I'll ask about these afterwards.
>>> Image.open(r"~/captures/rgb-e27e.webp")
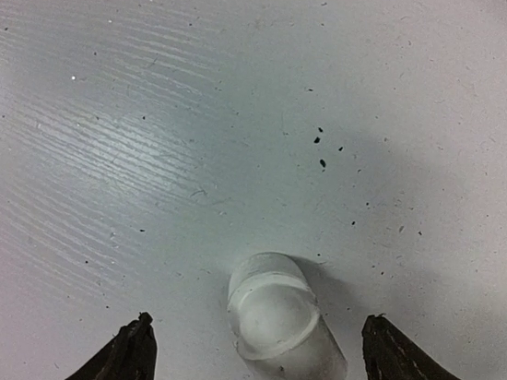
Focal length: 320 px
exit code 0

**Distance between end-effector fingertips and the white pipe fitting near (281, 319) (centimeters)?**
1 cm

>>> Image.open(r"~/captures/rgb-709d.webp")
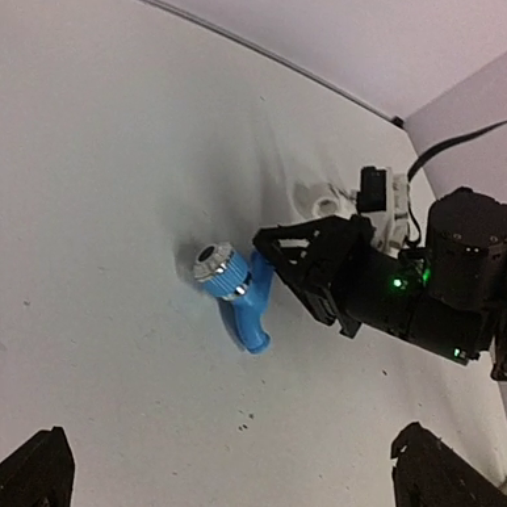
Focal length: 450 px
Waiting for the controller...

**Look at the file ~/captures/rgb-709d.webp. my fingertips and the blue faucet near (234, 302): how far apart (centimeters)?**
26 cm

